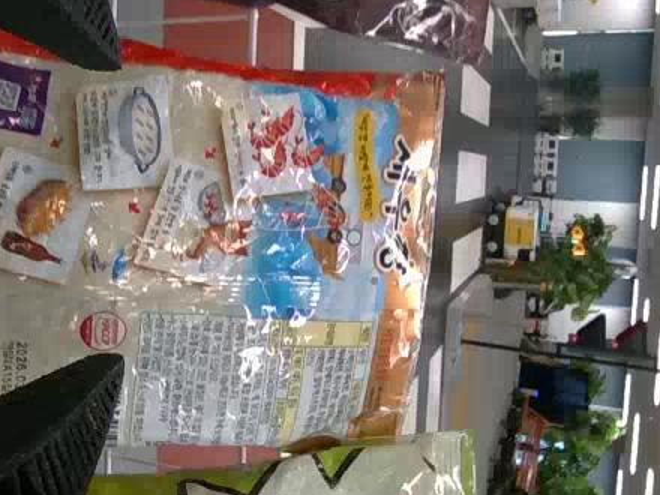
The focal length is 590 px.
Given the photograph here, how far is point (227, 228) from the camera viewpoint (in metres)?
0.21

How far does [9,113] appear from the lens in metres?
0.20

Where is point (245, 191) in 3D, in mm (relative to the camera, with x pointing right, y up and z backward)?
(-30, 21, -214)

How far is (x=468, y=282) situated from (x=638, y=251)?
2755 mm

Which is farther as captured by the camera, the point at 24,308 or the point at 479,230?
the point at 479,230

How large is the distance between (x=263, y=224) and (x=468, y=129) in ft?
18.40

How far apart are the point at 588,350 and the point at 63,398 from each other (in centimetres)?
569.6

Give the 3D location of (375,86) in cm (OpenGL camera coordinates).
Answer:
(1.8, 6.4, -23.1)

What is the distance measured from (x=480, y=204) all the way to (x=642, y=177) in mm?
2568

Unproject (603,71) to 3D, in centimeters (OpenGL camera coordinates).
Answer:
(347.7, 224.3, -721.5)

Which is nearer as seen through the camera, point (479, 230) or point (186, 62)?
point (186, 62)

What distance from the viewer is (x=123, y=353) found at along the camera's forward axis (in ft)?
0.71

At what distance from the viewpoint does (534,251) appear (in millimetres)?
6608

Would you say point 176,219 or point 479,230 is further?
point 479,230

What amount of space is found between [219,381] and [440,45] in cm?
16.0

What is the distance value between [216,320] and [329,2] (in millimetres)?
126

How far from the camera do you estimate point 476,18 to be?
23.5cm

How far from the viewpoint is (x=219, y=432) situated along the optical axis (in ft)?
0.78

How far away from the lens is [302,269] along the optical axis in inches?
8.80

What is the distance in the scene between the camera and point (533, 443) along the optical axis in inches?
304.53

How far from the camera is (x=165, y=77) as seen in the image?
0.683 feet
